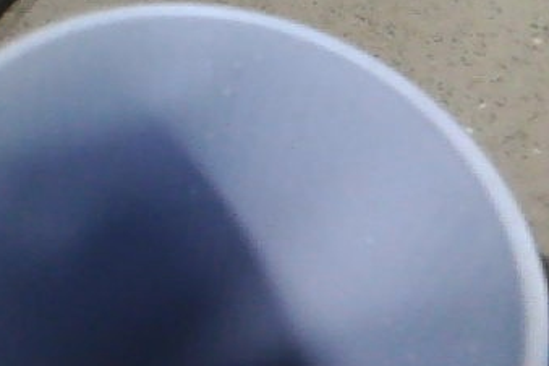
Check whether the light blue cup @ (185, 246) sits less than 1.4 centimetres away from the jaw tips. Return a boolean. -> False
